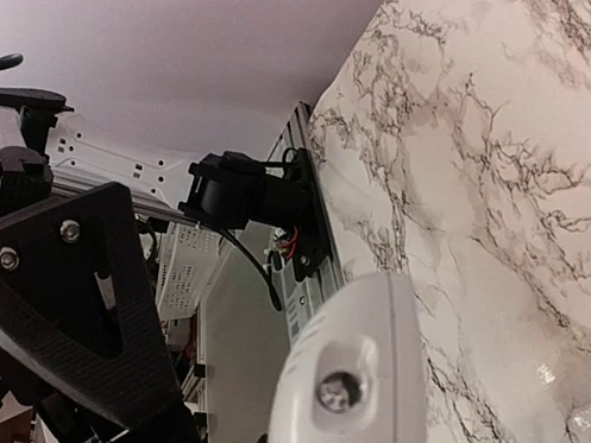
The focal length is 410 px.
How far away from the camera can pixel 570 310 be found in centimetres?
18.5

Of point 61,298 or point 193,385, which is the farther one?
point 193,385

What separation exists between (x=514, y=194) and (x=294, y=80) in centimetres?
46.2

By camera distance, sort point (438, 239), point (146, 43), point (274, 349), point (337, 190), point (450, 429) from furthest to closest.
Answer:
point (146, 43) > point (274, 349) > point (337, 190) > point (438, 239) > point (450, 429)

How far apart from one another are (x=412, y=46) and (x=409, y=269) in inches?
9.32

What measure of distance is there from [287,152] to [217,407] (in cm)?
46.3

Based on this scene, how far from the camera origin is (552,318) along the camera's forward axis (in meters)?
0.19

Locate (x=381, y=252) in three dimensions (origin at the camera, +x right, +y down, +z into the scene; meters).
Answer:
(0.077, 0.028, 0.364)

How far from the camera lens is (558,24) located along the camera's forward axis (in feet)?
0.74

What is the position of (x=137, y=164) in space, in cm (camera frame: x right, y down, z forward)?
(-17.8, -6.5, 43.8)

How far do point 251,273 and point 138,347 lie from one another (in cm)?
58.4

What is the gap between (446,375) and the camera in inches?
10.01

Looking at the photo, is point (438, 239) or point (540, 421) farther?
point (438, 239)

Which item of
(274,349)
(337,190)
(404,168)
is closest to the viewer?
(404,168)

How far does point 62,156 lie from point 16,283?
384 mm

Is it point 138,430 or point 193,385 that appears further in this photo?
point 193,385

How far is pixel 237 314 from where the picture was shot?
688mm

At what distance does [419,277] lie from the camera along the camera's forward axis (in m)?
0.31

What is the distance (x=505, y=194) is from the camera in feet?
0.81

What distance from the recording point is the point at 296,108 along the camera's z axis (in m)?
0.67

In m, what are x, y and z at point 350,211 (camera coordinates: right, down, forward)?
(0.058, -0.010, 0.433)

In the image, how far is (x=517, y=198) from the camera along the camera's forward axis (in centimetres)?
23.8

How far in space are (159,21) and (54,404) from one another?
54.3 cm
